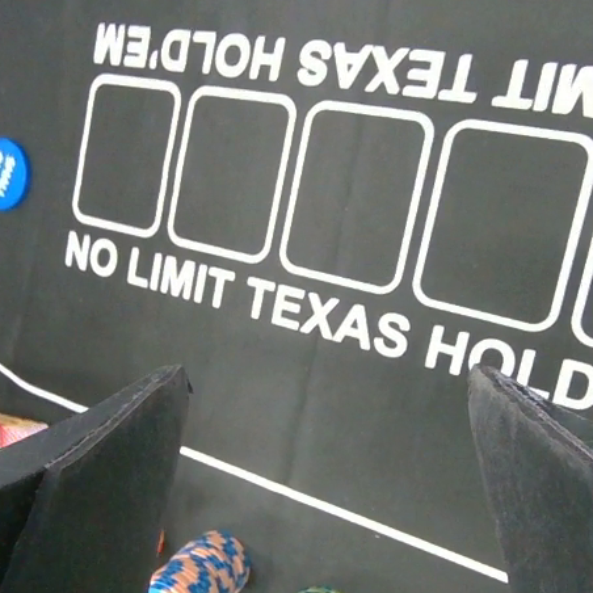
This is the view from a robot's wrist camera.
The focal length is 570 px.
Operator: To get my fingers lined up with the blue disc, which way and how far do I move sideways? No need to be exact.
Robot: left by 225 millimeters
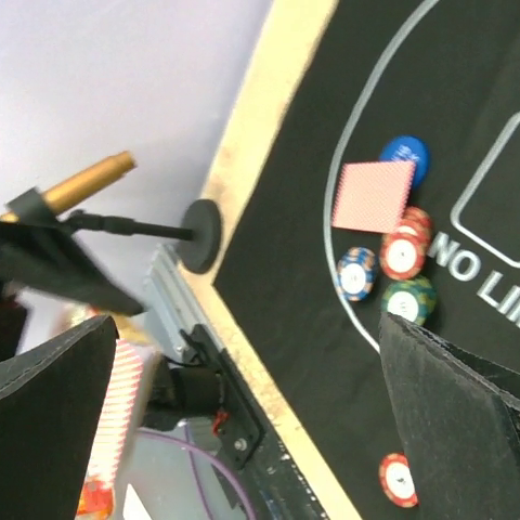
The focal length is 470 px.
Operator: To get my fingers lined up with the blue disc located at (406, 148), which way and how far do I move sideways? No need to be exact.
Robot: right by 139 millimeters
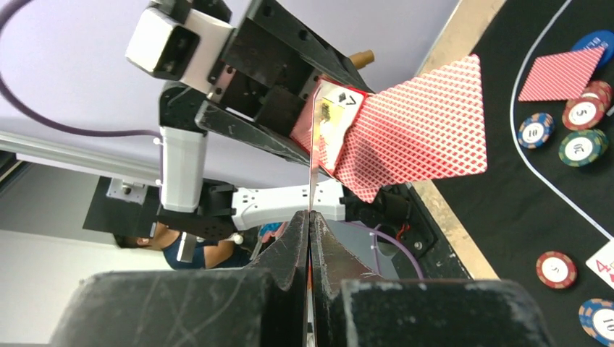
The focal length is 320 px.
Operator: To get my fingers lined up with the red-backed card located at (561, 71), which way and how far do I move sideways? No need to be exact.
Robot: right by 319 millimeters
